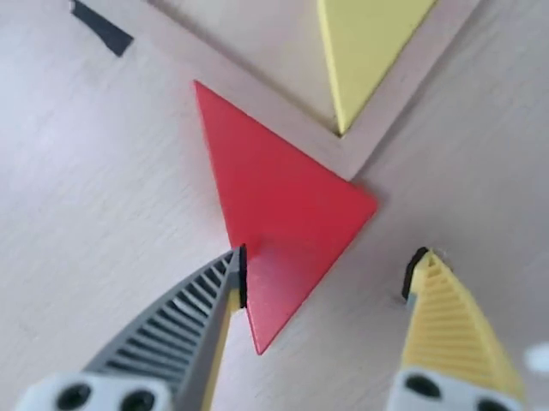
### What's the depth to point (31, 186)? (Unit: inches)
roughly 5 in

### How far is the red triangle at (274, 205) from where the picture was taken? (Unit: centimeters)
roughly 13 cm

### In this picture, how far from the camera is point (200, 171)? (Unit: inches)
roughly 5 in

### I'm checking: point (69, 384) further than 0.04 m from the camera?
yes

